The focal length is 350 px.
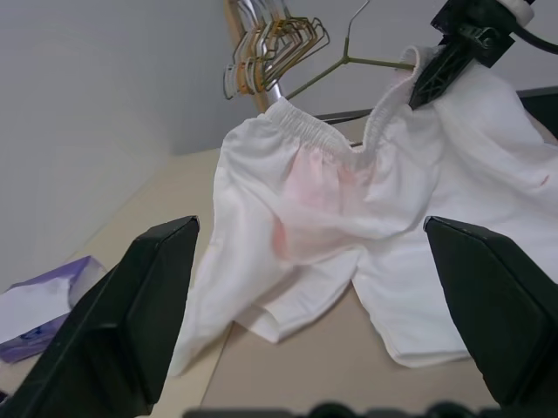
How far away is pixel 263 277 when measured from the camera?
0.321m

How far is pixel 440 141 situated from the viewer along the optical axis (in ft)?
1.081

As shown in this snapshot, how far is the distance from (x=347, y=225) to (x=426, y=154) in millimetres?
105

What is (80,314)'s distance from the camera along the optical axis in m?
0.061

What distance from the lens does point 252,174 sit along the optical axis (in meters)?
0.329

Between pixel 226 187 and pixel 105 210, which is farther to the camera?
pixel 105 210

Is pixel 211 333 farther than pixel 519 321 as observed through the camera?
Yes

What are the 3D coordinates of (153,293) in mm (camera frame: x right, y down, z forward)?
(-25, 17, 69)

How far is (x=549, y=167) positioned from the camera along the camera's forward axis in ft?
0.917

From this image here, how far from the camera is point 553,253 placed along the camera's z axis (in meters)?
0.279

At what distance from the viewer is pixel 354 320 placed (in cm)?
29.9

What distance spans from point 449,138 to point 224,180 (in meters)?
0.214

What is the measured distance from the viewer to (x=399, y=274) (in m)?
0.320

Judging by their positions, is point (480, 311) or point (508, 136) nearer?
point (480, 311)

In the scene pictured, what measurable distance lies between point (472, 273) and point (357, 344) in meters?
0.221

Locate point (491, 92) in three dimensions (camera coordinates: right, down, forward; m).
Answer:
(0.187, -0.104, 0.299)

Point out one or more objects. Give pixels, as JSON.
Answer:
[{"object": "wire hanger", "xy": [370, 62]}]

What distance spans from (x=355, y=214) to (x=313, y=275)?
0.243 feet
